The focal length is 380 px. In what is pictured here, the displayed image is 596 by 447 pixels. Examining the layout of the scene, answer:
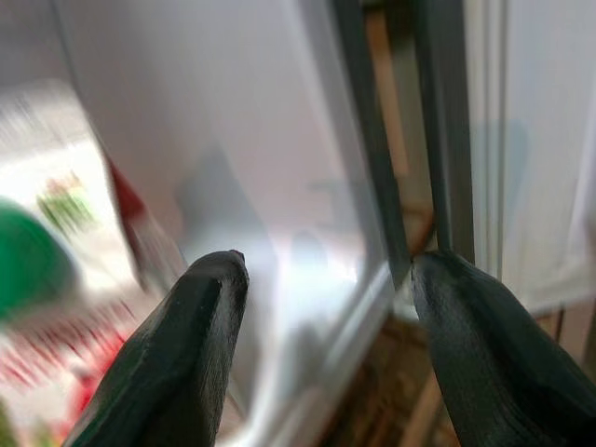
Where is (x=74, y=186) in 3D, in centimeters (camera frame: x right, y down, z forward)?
(-6.9, -1.1, 11.5)

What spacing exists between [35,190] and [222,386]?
0.08 m

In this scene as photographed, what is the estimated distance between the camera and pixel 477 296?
0.07 meters

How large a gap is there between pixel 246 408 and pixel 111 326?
0.223ft

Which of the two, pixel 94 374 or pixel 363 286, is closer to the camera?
pixel 94 374

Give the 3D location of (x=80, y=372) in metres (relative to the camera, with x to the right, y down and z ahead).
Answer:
(-0.073, 0.049, 0.125)

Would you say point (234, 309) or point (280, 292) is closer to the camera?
point (234, 309)

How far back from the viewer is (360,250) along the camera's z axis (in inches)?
7.11

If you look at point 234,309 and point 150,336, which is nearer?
point 150,336

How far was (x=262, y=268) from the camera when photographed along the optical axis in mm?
219

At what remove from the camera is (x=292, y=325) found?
0.19 m

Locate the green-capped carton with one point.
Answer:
[36, 280]

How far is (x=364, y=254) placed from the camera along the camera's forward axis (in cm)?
18.2

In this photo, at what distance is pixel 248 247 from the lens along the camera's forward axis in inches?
8.97

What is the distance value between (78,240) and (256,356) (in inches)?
3.78

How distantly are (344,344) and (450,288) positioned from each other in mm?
106

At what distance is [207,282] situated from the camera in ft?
0.25

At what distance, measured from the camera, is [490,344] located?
6.4 centimetres
